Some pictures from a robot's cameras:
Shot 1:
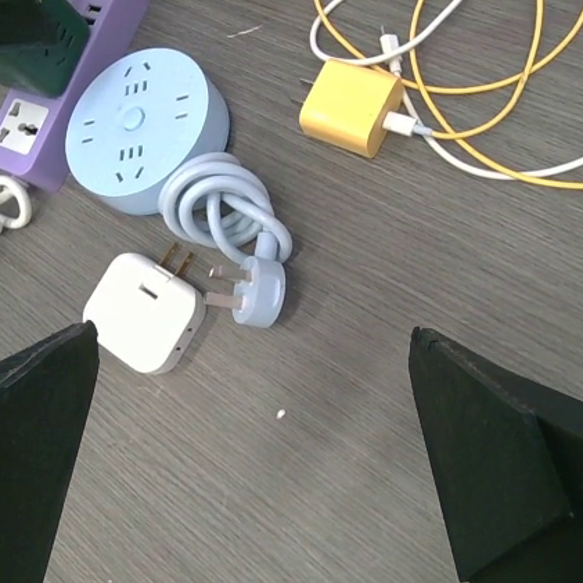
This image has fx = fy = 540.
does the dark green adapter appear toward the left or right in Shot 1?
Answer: left
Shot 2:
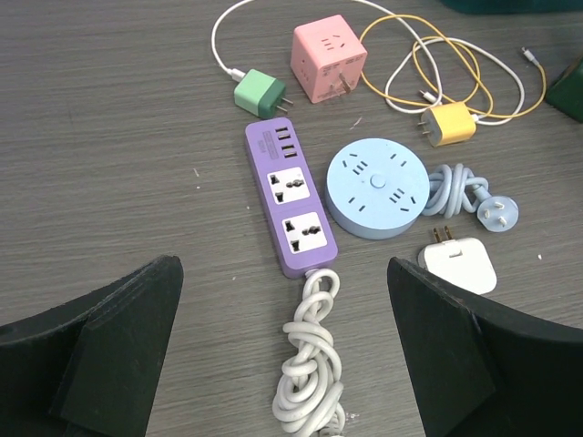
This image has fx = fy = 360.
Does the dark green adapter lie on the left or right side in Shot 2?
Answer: right
